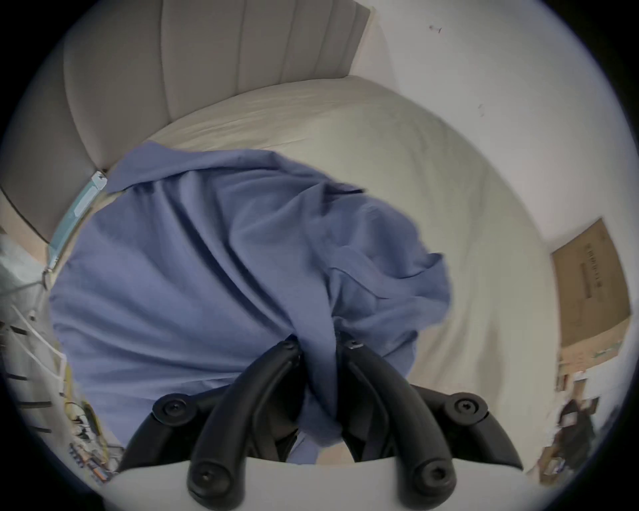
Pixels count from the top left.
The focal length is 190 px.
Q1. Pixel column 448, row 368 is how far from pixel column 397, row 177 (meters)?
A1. 0.220m

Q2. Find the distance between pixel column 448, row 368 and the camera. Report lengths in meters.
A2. 0.127m

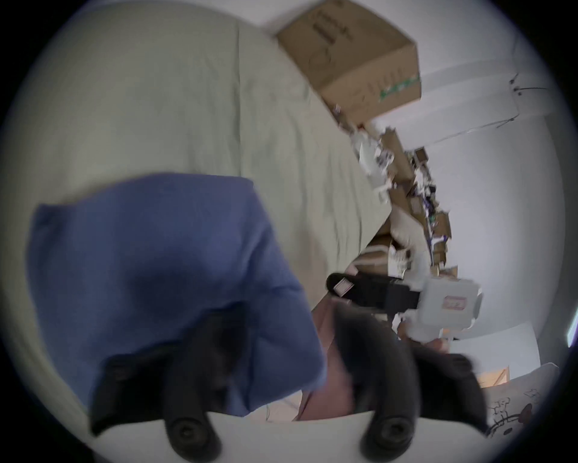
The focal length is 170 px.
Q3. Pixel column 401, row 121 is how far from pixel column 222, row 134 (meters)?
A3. 2.914m

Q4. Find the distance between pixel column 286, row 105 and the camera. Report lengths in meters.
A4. 0.313m

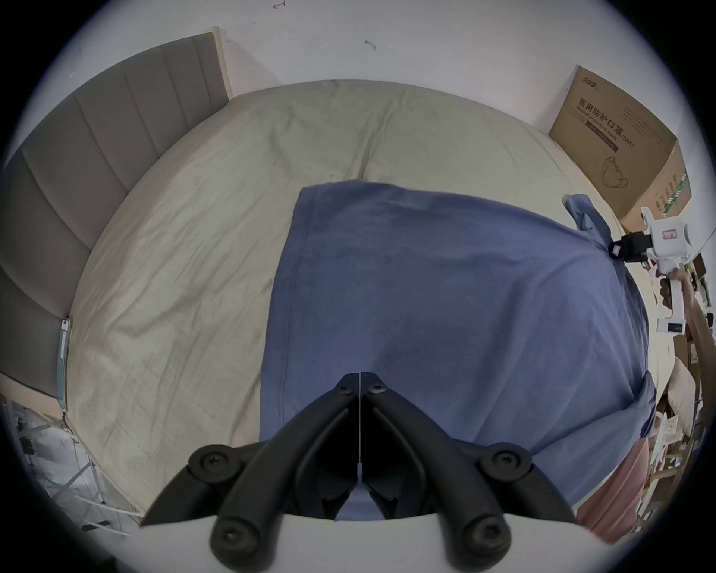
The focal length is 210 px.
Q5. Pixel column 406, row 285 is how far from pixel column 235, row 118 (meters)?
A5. 0.590m

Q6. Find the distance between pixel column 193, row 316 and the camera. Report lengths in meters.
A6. 0.148m

